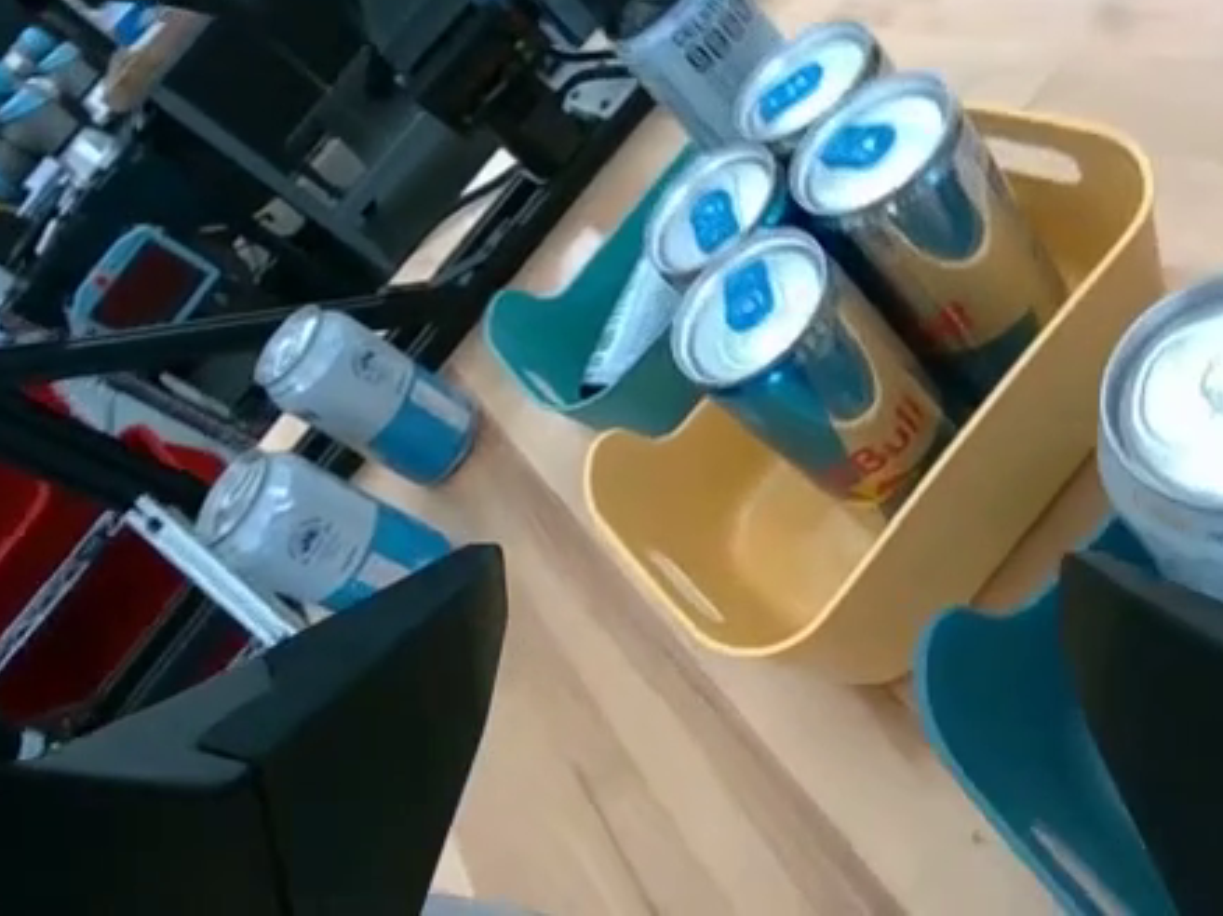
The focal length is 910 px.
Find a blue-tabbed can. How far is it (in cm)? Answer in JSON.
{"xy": [333, 370], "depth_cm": 50.5}
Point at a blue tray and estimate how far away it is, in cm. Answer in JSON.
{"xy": [989, 668], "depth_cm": 24.3}
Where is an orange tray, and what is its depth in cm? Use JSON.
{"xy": [791, 582], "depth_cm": 36.5}
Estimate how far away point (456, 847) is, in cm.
41.0
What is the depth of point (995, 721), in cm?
23.9
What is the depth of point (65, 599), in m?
1.487
